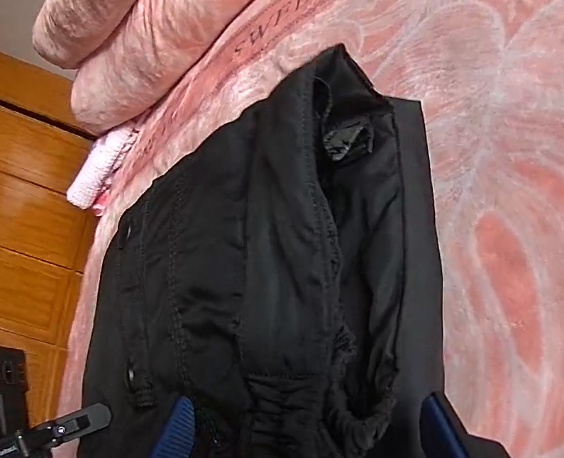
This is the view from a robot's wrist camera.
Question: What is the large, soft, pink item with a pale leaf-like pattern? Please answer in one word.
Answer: Blanket

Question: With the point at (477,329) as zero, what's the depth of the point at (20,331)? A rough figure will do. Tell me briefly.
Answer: Around 155 cm deeper.

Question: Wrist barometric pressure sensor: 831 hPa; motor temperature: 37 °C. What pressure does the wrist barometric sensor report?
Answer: The wrist barometric sensor reports a pressure of 831 hPa.

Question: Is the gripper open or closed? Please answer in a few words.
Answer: The gripper is open.

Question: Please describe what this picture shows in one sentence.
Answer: The picture shows a folded black garment lying on a pink patterned blanket, with wooden furniture on the left and blue gripper fingertips at the bottom edge.

